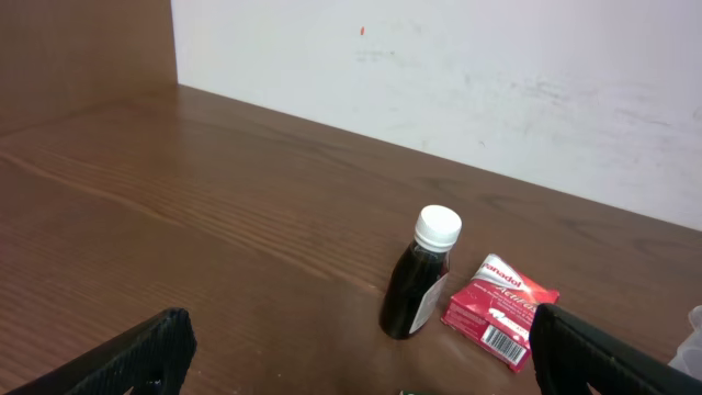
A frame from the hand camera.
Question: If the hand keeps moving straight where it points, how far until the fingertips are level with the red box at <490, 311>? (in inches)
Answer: 5.8 in

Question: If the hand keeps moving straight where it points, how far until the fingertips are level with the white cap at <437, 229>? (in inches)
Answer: 5.3 in

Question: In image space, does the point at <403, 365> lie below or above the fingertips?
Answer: below

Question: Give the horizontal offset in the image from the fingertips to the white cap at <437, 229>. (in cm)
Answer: right: 5.7 cm

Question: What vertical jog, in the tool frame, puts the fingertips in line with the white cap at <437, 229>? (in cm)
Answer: down: 5.2 cm

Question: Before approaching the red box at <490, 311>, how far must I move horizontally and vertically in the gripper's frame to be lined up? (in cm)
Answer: right: 11.2 cm and down: 13.5 cm

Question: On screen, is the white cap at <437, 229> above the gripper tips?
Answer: yes

